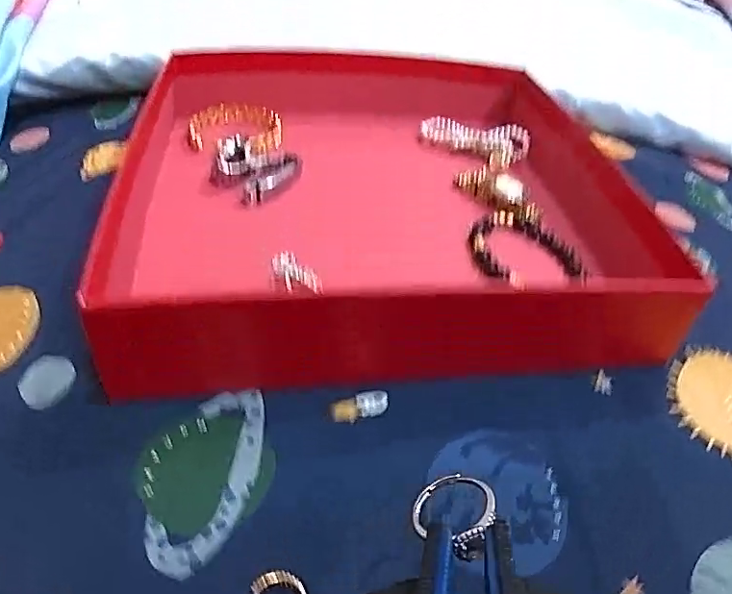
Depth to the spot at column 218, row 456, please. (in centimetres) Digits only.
19.0
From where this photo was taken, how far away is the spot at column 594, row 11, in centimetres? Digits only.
70.4
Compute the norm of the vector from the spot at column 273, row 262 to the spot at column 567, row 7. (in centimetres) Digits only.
61.8
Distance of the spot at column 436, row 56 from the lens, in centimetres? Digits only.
37.4
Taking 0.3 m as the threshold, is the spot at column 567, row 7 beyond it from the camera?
Yes
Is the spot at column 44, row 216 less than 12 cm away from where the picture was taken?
No
